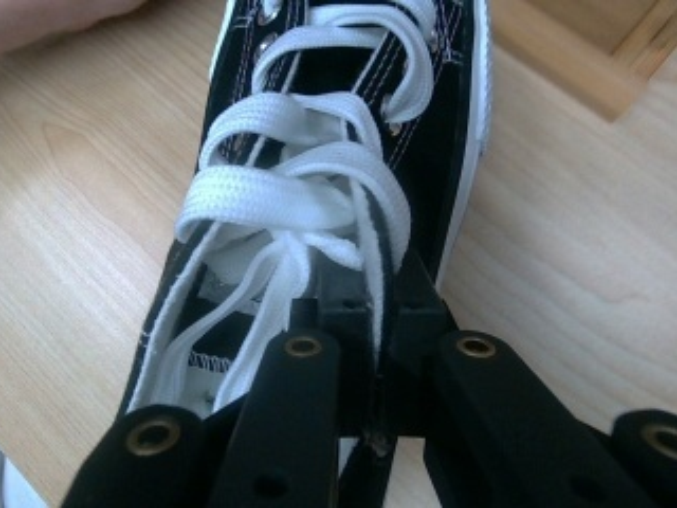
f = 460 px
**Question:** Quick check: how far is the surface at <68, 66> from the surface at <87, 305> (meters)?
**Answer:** Best guess: 0.132 metres.

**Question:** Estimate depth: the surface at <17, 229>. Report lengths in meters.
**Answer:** I'd estimate 0.230 metres.

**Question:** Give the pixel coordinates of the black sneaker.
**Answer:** <335, 159>

